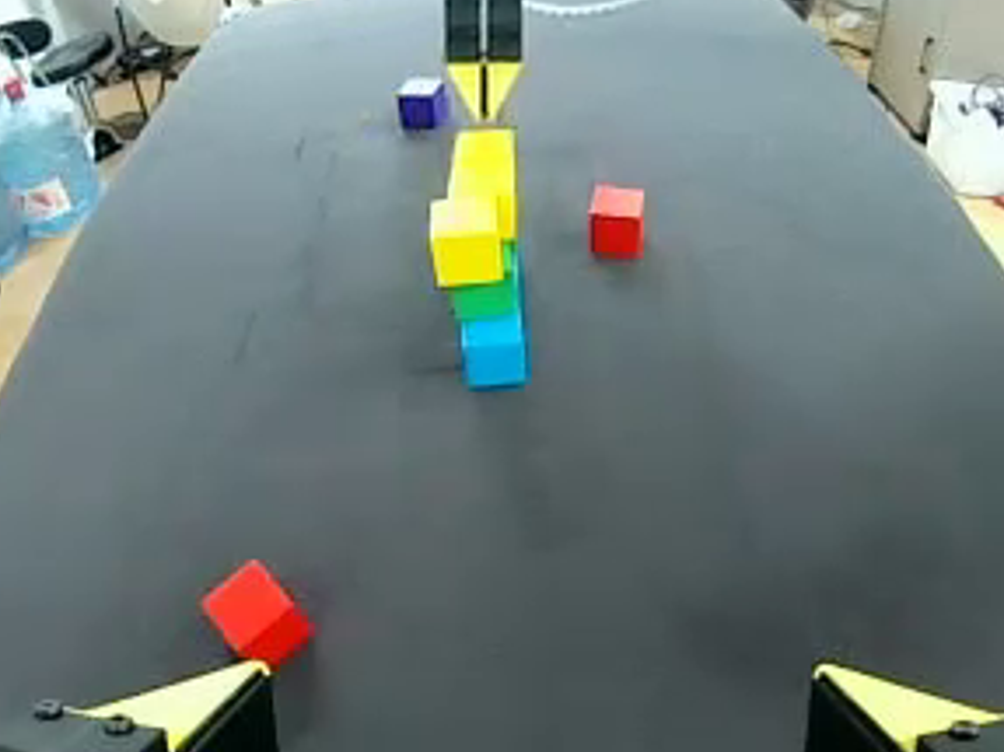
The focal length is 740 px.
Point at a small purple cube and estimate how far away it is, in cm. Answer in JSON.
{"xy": [421, 96], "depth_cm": 53.5}
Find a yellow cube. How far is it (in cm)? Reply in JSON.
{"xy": [460, 225], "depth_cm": 32.6}
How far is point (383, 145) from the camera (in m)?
0.545
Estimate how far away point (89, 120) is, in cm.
208.4
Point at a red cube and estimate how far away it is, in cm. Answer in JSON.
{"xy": [250, 603], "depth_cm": 27.8}
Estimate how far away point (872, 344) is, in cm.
39.1
